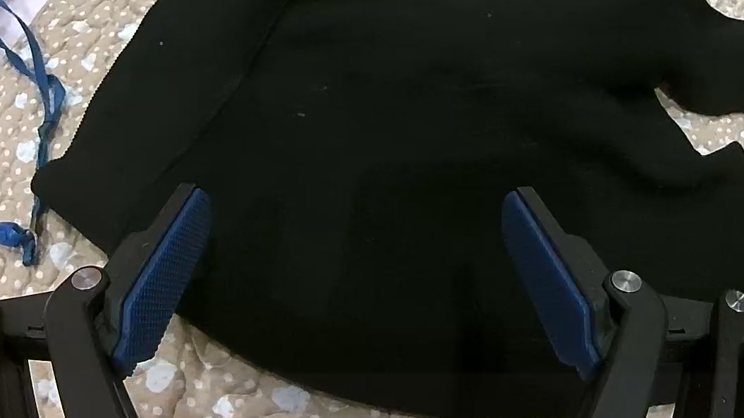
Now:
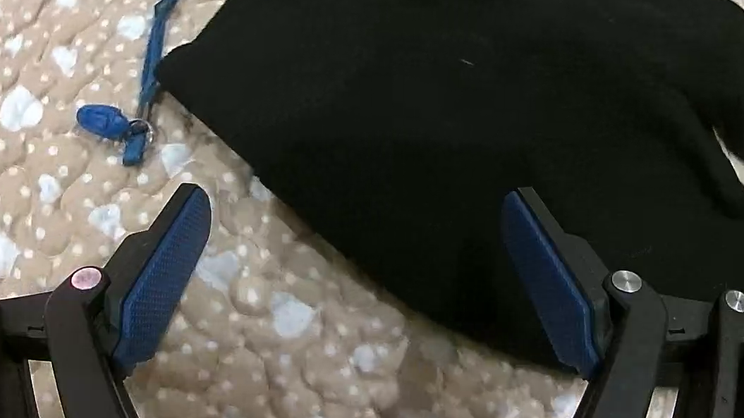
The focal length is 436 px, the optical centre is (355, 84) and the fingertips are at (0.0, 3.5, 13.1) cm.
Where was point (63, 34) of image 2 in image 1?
out of view
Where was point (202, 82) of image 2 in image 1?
[70, 190]
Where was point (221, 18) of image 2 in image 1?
[84, 130]
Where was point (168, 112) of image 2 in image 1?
[52, 218]
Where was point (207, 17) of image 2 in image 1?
[76, 129]
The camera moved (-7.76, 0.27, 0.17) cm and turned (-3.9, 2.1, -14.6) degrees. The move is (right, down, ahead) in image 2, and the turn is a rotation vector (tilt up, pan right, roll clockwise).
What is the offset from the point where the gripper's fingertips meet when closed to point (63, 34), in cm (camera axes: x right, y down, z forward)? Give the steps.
Match in image 1: out of view, so can't triangulate
Estimated depth ~ 14.5 cm
Right of the camera ~ -11.7 cm
Down from the camera ~ -2.0 cm
From the fingertips = (right, down, depth) - fingertips = (-11.7, -2.0, 14.5) - (0.0, 3.5, 13.1) = (-11.7, -5.5, 1.4) cm
Would closing now pinch that exact spot? no
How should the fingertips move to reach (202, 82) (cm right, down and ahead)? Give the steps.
Match in image 1: (70, 190)
Lens distortion: too large to triangulate
Estimated depth ~ 14.7 cm
Right of the camera ~ -5.4 cm
Down from the camera ~ -0.1 cm
From the fingertips = (right, down, depth) - fingertips = (-5.4, -0.1, 14.7) - (0.0, 3.5, 13.1) = (-5.4, -3.6, 1.6) cm
Would closing now pinch that exact spot? no
